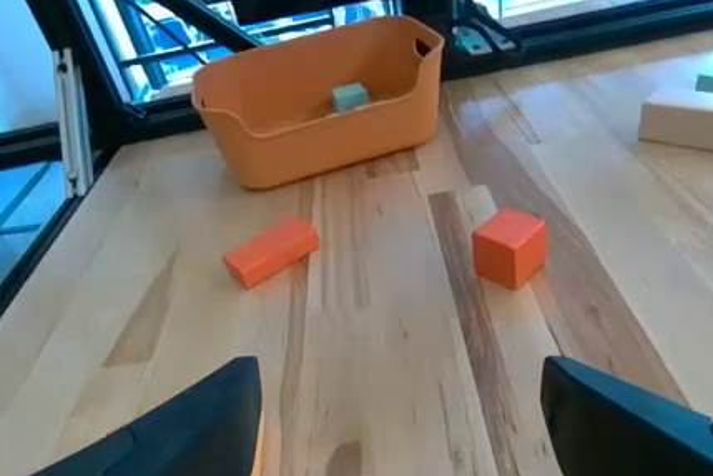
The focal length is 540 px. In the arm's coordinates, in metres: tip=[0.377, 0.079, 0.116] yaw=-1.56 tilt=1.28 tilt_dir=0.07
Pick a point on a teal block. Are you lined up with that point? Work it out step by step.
Teal block: pixel (346, 95)
Spot straight below the gripper: below the picture
Error right in the picture ≈ -0.035 m
Error up in the picture ≈ 0.430 m
Picture right, in the arm's axes = (cos(yaw), sin(yaw)) = (cos(-1.56), sin(-1.56)) = (0.011, -1.000)
Picture up, in the arm's axes = (-sin(yaw), cos(yaw)) = (1.000, 0.011)
Move = error right * picture right + error up * picture up = -0.035 * (0.011, -1.000) + 0.430 * (1.000, 0.011) = (0.430, 0.040) m
New position = tip + move = (0.377, 0.079) + (0.430, 0.040) = (0.807, 0.119) m
Distance to move = sqrt(0.430^2 + 0.040^2) = 0.432 m
Lined up (within 0.02 m)? 0.432 >= 0.02, so no
